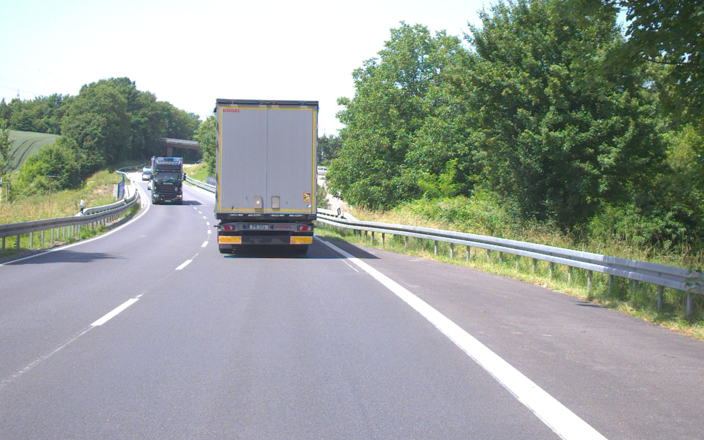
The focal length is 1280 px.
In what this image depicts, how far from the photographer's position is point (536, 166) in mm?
38172

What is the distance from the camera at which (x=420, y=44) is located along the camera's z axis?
76.5 m

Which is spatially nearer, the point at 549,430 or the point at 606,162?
the point at 549,430

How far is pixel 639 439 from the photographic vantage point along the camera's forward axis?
25.6 ft

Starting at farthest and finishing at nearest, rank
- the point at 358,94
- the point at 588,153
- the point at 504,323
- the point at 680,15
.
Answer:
1. the point at 358,94
2. the point at 588,153
3. the point at 680,15
4. the point at 504,323

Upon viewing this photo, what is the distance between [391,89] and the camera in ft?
250

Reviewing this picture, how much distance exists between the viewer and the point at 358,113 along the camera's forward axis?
79437 millimetres

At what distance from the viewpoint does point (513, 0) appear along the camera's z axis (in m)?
40.1

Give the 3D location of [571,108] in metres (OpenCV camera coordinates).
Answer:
(6.26, -3.17, 36.57)

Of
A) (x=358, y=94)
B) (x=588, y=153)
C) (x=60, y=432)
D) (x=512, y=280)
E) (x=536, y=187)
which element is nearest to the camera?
(x=60, y=432)

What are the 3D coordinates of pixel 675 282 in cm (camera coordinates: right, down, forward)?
(503, 97, 1992)

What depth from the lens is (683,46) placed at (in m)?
17.1

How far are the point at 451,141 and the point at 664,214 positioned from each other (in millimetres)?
29197

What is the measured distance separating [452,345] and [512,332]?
166 cm

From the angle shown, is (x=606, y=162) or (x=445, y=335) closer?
(x=445, y=335)

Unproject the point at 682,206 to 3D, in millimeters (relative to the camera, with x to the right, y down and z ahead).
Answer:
(11586, -463, 44901)

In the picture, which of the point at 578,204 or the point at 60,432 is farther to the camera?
the point at 578,204

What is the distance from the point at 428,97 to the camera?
76785 mm

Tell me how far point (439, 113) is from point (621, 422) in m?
66.2

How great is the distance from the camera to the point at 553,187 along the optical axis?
38.1 metres

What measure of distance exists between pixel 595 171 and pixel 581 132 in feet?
3.88

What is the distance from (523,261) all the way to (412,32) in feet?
167

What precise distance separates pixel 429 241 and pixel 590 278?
493 inches
